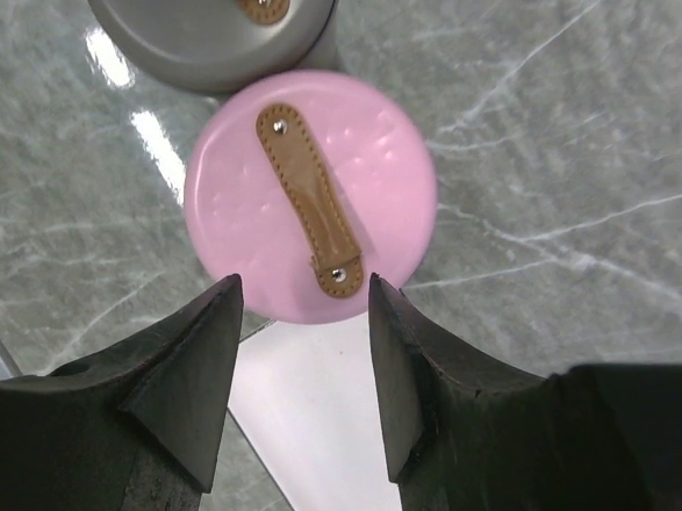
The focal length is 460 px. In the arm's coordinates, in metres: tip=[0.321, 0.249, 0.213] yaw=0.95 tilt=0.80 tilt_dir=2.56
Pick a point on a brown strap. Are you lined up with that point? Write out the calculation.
Brown strap: pixel (288, 142)
Where the gripper would land if it went straight down: (309, 269)
Error right in the image ≈ -0.008 m
Error up in the image ≈ 0.051 m
Image right, in the arm's axes = (cos(yaw), sin(yaw)) = (cos(0.95), sin(0.95)) = (0.582, 0.813)
Image up, in the arm's axes = (-sin(yaw), cos(yaw)) = (-0.813, 0.582)
Move = error right × image right + error up × image up = -0.008 × (0.582, 0.813) + 0.051 × (-0.813, 0.582) = (-0.046, 0.023) m
Goal = tip + move = (0.321, 0.249) + (-0.046, 0.023) = (0.275, 0.272) m
Length of the move = √((-0.046)² + 0.023²) = 0.051 m
Lined up (within 0.02 m)? 0.051 ≥ 0.02, so no
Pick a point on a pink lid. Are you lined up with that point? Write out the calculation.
Pink lid: pixel (244, 225)
Where the gripper would land if it went straight down: (309, 269)
Error right in the image ≈ -0.026 m
Error up in the image ≈ 0.017 m
Image right, in the arm's axes = (cos(yaw), sin(yaw)) = (cos(0.95), sin(0.95)) = (0.582, 0.813)
Image up, in the arm's axes = (-sin(yaw), cos(yaw)) = (-0.813, 0.582)
Move = error right × image right + error up × image up = -0.026 × (0.582, 0.813) + 0.017 × (-0.813, 0.582) = (-0.029, -0.011) m
Goal = tip + move = (0.321, 0.249) + (-0.029, -0.011) = (0.292, 0.238) m
Length of the move = √((-0.029)² + (-0.011)²) = 0.031 m
Lined up (within 0.02 m)? 0.031 ≥ 0.02, so no
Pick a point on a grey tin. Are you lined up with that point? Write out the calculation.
Grey tin: pixel (166, 8)
Where the gripper would land if it went straight down: (309, 269)
Error right in the image ≈ -0.056 m
Error up in the image ≈ 0.102 m
Image right, in the arm's axes = (cos(yaw), sin(yaw)) = (cos(0.95), sin(0.95)) = (0.582, 0.813)
Image up, in the arm's axes = (-sin(yaw), cos(yaw)) = (-0.813, 0.582)
Move = error right × image right + error up × image up = -0.056 × (0.582, 0.813) + 0.102 × (-0.813, 0.582) = (-0.116, 0.014) m
Goal = tip + move = (0.321, 0.249) + (-0.116, 0.014) = (0.205, 0.263) m
Length of the move = √((-0.116)² + 0.014²) = 0.117 m
Lined up (within 0.02 m)? 0.117 ≥ 0.02, so no
